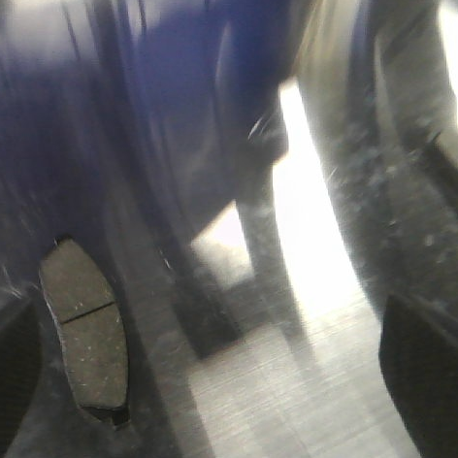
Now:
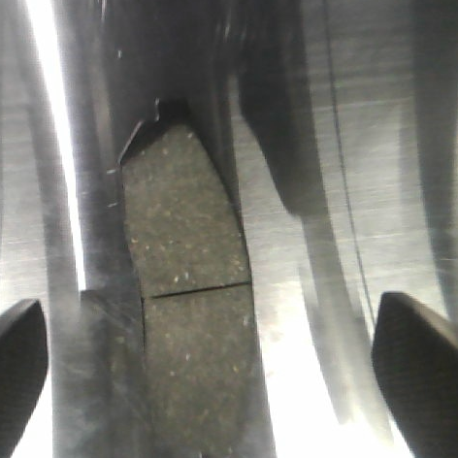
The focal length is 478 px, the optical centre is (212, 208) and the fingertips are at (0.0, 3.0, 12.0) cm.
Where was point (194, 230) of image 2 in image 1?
[81, 281]
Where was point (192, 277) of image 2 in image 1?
[84, 304]
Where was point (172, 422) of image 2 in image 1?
[87, 390]
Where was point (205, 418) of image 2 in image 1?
[106, 382]
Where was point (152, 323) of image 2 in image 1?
[67, 334]
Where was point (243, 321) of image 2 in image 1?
[116, 320]
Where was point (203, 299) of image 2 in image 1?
[92, 314]
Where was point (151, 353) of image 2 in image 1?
[68, 350]
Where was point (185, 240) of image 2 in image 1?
[77, 287]
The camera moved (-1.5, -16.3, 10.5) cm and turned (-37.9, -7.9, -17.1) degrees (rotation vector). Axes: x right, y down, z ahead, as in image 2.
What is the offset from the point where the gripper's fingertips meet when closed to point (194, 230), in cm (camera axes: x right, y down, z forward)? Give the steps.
Same point in image 1: (81, 281)
Lens distortion: small
With the camera's turn undone = (81, 281) rotated by (37.9, 7.9, 17.1) degrees = (172, -92)
Disparity in y = -92 − 230 = -322 px
Pixels from centre = -92 − 208 = -300 px
Depth = (focal length × move down − pixels from centre × move ahead) / disparity = (478 × (-16.3) − (-300) × 10.5) / (-322) = (-7791.4 − (-3150)) / (-322) = -4641.4 / (-322) = 14.4 cm
Right of the camera = (x − centre x) × depth / focal length = (194 − 212) × 14.4 / 478 = -0.5 cm
Down from the camera = (y − centre y) × depth / focal length = (230 − 208) × 14.4 / 478 = 0.7 cm
Offset = (right, down, depth) − fingertips = (-0.5, 0.7, 14.4) − (0.0, 3.0, 12.0) = (-0.5, -2.3, 2.4) cm
Between the fingers? no
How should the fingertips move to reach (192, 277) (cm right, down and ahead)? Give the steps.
Same point in image 1: (84, 304)
Lens distortion: small
With the camera's turn undone = (84, 304) rotated by (37.9, 7.9, 17.1) degrees = (170, -62)
Disparity in y = -62 − 277 = -339 px
Pixels from centre = -62 − 208 = -270 px
Depth = (focal length × move down − pixels from centre × move ahead) / disparity = (478 × (-16.3) − (-270) × 10.5) / (-339) = (-7791.4 − (-2835)) / (-339) = -4956.4 / (-339) = 14.6 cm
Right of the camera = (x − centre x) × depth / focal length = (192 − 212) × 14.6 / 478 = -0.6 cm
Down from the camera = (y − centre y) × depth / focal length = (277 − 208) × 14.6 / 478 = 2.1 cm
Offset = (right, down, depth) − fingertips = (-0.6, 2.1, 14.6) − (0.0, 3.0, 12.0) = (-0.6, -0.9, 2.6) cm
Between the fingers? no
